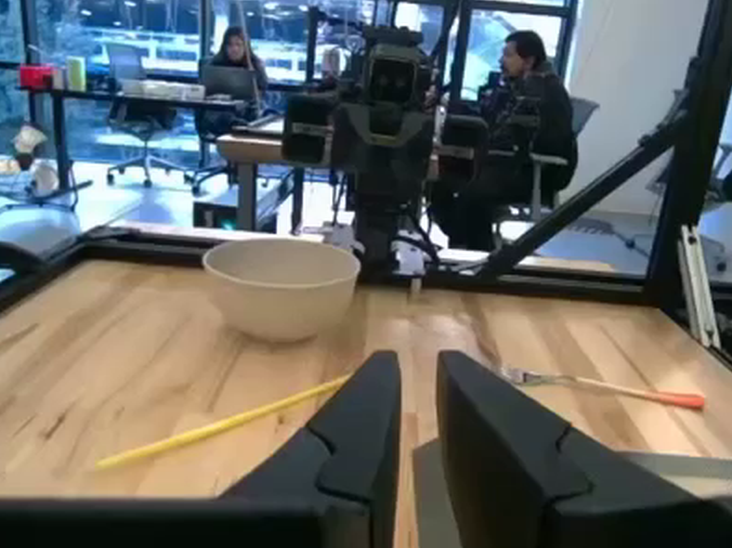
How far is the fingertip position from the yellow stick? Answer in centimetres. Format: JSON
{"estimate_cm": 36.0}
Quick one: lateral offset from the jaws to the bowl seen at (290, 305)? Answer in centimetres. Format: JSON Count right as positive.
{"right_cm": -8.0}
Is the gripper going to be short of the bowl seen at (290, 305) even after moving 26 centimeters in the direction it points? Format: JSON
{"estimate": true}
